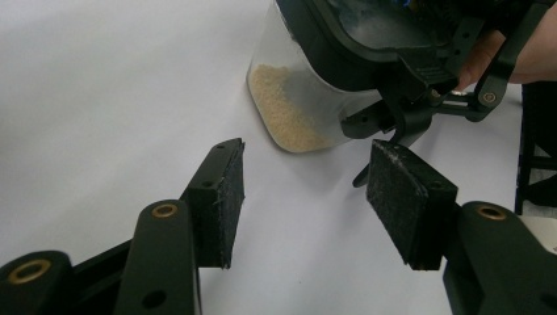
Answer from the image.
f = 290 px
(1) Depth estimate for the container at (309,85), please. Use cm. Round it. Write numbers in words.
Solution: Fifteen centimetres
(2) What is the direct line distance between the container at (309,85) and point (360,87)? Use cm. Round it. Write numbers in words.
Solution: Three centimetres
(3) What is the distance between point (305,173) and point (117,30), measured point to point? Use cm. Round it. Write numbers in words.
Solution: Fifteen centimetres
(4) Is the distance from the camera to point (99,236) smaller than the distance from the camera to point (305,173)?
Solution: Yes
